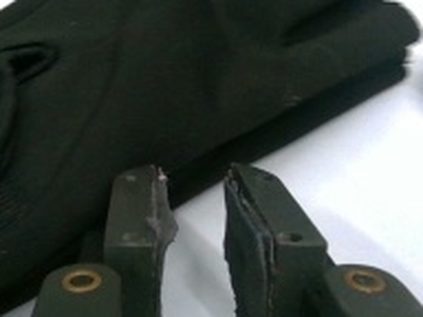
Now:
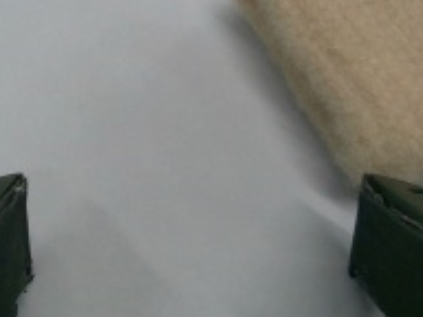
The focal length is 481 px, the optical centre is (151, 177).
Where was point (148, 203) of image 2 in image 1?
hidden
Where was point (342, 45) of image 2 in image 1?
out of view
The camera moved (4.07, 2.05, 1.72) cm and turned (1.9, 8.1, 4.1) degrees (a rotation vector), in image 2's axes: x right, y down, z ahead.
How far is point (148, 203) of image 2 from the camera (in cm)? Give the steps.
Same point in image 1: hidden, so can't triangulate
Depth ≈ 11.5 cm
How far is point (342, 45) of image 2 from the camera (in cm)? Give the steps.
Same point in image 1: out of view, so can't triangulate
Depth ≈ 11.8 cm
